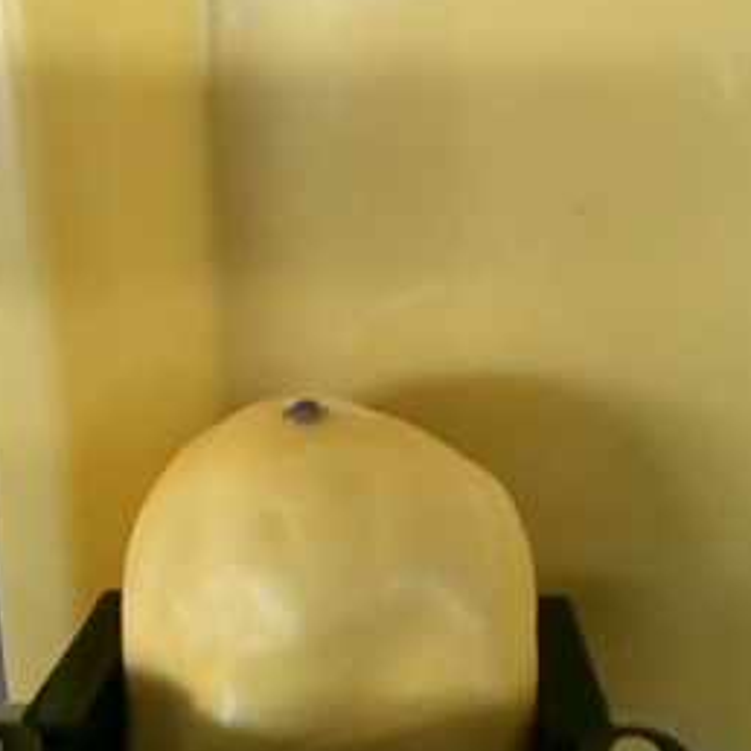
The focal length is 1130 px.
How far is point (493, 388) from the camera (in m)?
0.173
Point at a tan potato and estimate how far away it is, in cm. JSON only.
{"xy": [330, 569], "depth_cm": 11.9}
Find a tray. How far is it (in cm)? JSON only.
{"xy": [694, 36], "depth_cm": 15.1}
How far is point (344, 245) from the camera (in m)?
0.176
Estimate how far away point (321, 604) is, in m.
0.117
